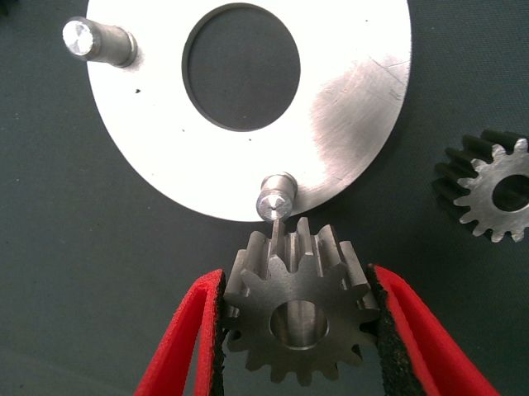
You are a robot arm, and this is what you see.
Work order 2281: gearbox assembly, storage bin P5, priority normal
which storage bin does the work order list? P5
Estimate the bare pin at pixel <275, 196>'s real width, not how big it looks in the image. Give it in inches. 0.5
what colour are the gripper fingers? red and black
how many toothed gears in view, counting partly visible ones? two
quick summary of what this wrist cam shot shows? A red and black gripper holds a metal gear near a pin on a round metal plate with a central hole, with another gear on the dark surface to the right.
